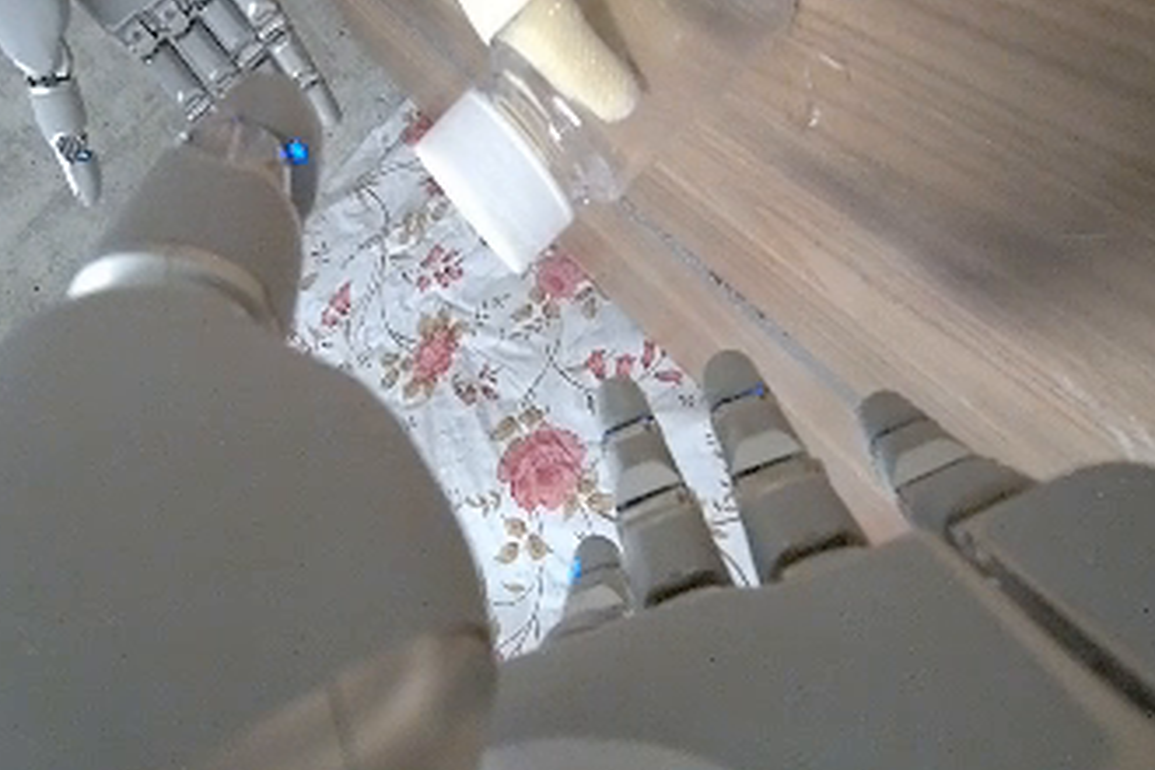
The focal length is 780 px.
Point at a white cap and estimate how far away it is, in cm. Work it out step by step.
Pixel: (481, 159)
Endpoints: (460, 212), (534, 147)
Apparent size = √((534 − 460)² + (212 − 147)²) = 98 px
Actual size ≈ 2.1 cm
Depth = focal length × actual size ÷ apparent size = 780 × 2.1 ÷ 98 = 16.7 cm
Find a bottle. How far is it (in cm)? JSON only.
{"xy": [621, 54], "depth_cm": 16.6}
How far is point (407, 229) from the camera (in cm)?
90.7
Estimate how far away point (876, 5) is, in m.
0.154
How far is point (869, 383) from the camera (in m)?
0.307
